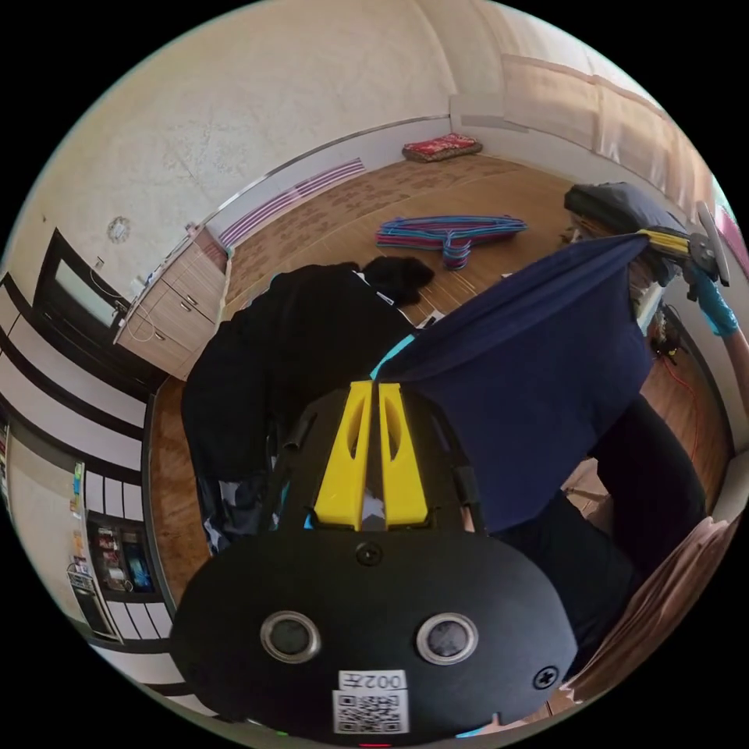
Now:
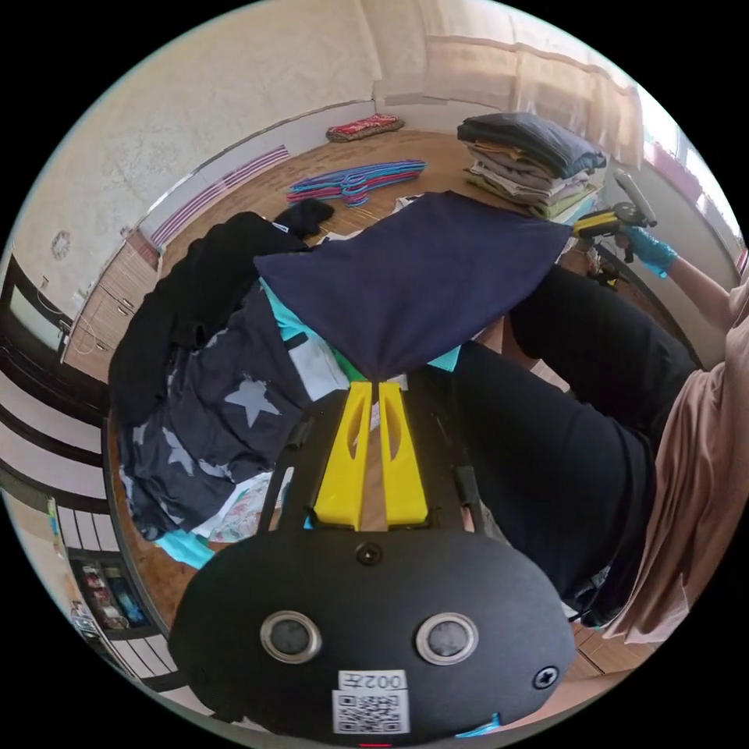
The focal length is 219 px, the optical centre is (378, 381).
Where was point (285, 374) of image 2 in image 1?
hidden
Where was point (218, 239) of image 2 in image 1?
[311, 295]
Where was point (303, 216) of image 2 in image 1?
[405, 281]
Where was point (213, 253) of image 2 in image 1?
[307, 313]
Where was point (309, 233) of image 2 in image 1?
[408, 300]
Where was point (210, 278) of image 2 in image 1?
[307, 348]
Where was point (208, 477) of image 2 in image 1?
hidden
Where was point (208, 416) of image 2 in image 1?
hidden
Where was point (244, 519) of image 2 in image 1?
hidden
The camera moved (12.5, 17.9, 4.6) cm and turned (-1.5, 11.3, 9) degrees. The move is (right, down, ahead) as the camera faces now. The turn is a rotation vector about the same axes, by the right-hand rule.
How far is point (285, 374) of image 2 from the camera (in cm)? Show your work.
In image 1: hidden, so can't triangulate
Estimated depth ≈ 28.4 cm
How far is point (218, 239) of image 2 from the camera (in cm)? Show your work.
In image 1: (311, 295)
Lens distortion: too large to triangulate
Estimated depth ≈ 40.8 cm
